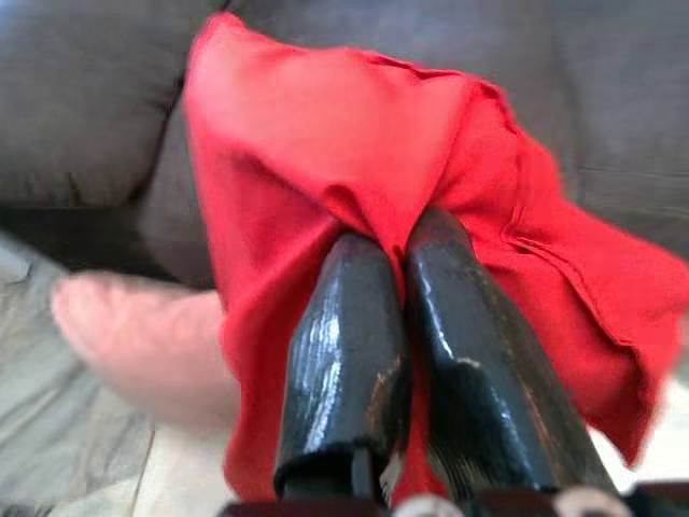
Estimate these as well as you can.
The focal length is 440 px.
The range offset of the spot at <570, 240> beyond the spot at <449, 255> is 45 mm.
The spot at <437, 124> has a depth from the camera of 106 mm.
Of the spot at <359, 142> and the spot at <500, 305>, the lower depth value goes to the spot at <500, 305>.
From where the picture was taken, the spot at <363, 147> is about 94 mm away.
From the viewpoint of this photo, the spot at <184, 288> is 586 mm away.
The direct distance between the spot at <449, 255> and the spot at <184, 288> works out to 570 mm.
